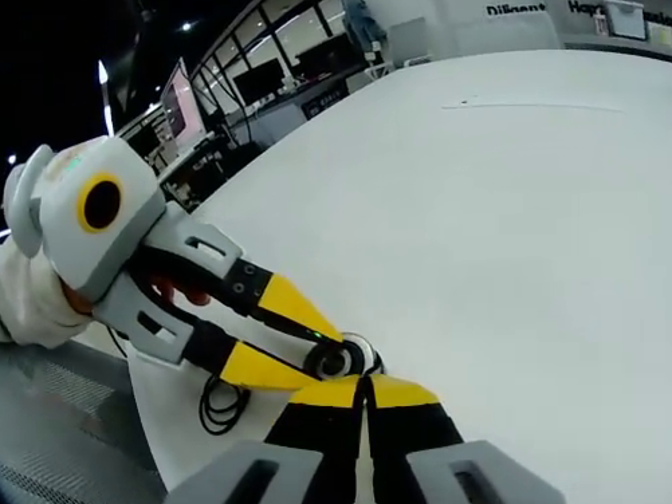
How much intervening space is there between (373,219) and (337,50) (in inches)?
107.46

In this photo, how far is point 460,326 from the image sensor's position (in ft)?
0.452

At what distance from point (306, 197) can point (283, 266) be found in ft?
0.391

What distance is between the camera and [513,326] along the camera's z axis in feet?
0.399

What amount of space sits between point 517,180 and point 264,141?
255.7cm

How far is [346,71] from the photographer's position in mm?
2058

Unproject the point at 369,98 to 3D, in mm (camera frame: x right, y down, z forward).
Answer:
(82, -398, 656)

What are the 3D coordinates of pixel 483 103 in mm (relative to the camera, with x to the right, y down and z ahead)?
(220, -224, 344)

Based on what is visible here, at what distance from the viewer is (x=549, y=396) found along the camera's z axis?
8.7 cm

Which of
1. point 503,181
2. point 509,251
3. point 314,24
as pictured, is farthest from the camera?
point 314,24

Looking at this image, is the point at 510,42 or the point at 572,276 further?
the point at 510,42

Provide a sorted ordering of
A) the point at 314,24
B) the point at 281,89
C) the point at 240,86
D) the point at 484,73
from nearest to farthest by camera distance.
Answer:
the point at 484,73 → the point at 240,86 → the point at 281,89 → the point at 314,24

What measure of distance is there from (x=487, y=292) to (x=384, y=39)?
8.478ft

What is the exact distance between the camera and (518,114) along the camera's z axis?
0.276 m

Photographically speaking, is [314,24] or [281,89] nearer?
[281,89]

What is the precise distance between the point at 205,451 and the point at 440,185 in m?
0.284

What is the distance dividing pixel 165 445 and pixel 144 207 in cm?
18.2

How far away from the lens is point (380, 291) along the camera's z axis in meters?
0.184

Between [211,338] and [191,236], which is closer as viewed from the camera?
[211,338]

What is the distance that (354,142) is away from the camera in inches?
16.68

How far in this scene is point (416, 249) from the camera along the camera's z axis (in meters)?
0.196

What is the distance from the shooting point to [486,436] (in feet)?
0.299

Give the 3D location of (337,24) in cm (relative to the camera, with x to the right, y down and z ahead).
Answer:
(-4.6, -293.0, 280.6)
